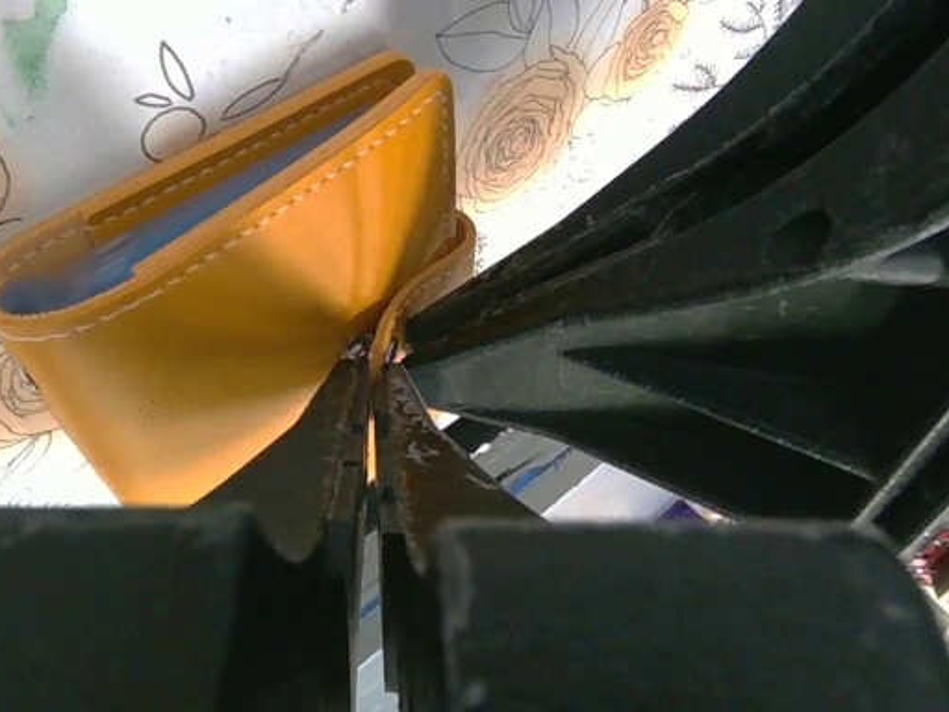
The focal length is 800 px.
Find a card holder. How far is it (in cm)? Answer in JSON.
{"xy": [177, 303], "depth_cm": 10.8}
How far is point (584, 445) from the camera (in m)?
0.14
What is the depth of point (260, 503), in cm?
8.1
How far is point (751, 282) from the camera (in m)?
0.10
